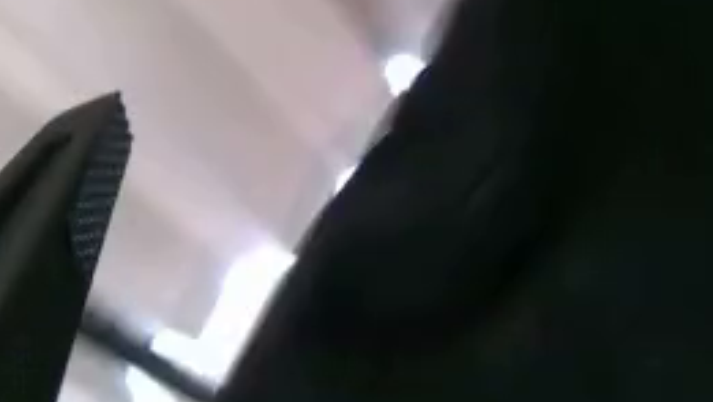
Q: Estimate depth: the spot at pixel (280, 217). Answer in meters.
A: 1.330 meters
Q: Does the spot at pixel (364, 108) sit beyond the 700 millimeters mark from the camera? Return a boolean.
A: true
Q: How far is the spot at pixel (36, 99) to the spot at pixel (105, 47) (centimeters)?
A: 10.0 centimeters
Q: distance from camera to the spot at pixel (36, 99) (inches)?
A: 41.3 inches
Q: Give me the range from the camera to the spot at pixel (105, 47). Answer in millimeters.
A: 1057 millimeters
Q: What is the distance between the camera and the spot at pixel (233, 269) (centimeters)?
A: 135.4 centimeters
